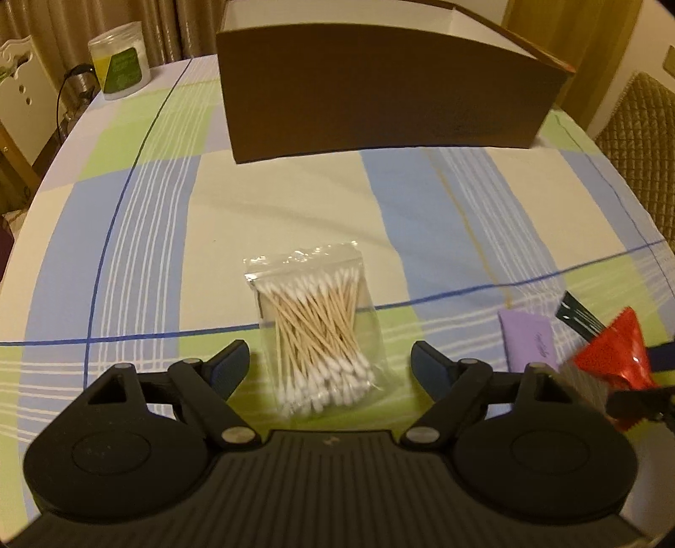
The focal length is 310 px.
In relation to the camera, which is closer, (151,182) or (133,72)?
(151,182)

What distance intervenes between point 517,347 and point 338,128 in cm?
21.3

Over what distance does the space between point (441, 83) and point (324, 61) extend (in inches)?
4.03

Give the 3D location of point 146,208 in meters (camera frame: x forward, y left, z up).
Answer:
(0.218, 0.149, 0.049)

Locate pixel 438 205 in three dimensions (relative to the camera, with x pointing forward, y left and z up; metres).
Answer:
(0.239, -0.086, 0.051)

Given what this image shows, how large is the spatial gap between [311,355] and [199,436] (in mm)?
102

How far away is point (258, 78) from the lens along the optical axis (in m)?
0.19

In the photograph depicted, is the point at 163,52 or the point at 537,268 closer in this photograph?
the point at 537,268

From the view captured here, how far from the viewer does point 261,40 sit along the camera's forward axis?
162mm

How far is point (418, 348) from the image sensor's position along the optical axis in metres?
0.13

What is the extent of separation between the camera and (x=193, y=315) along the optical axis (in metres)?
0.18

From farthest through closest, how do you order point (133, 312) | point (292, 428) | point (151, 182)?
point (151, 182)
point (133, 312)
point (292, 428)

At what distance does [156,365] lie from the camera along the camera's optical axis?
15.7 cm

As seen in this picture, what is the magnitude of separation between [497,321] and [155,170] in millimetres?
302

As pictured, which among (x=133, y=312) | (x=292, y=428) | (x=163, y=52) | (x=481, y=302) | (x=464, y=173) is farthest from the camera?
(x=163, y=52)

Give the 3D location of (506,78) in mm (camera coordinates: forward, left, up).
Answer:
(217, -162, 176)

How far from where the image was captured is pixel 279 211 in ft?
0.73

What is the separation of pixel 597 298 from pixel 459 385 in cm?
22.8

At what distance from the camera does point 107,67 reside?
0.27m

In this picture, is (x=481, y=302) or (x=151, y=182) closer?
(x=481, y=302)

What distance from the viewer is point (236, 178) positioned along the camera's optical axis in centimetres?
23.9

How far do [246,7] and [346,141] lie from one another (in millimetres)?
262

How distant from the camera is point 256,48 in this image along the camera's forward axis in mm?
166
